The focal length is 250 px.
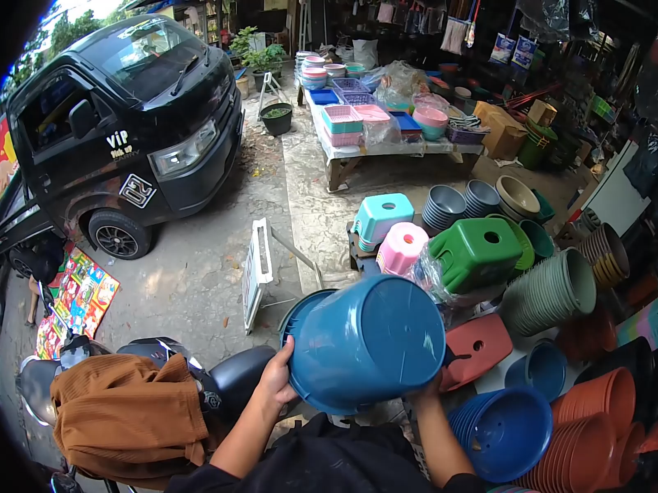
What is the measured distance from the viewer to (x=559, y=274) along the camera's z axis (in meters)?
0.569

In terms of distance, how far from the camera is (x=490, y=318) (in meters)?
0.686

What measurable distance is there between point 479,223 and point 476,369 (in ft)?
1.459

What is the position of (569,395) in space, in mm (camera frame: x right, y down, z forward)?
(995, 647, 552)

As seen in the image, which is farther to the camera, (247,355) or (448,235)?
(247,355)

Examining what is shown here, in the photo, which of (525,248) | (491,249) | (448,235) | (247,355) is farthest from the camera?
(525,248)

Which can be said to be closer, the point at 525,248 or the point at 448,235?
the point at 448,235

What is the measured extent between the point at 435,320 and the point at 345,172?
1671mm

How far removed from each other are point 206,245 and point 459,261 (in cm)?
178.4

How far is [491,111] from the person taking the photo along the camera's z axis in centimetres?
238.1

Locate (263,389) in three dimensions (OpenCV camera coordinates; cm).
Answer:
(-12.4, 25.3, 39.0)

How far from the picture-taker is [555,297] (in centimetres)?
57.8

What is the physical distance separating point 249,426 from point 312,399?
133 millimetres

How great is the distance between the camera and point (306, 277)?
1639mm

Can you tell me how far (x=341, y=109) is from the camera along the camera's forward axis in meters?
1.752

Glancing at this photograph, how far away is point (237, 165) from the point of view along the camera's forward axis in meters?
2.330

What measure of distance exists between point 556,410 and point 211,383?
4.415 ft

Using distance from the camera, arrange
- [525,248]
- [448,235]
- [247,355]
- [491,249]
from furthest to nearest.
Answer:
[525,248] > [247,355] > [448,235] > [491,249]

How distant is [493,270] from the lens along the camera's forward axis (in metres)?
0.607

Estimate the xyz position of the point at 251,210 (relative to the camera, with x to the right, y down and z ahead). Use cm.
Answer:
(-64.0, -29.8, 201.9)

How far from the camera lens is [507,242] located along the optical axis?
0.608 m

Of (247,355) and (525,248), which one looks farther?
(525,248)

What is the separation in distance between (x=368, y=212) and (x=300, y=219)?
94.3 cm
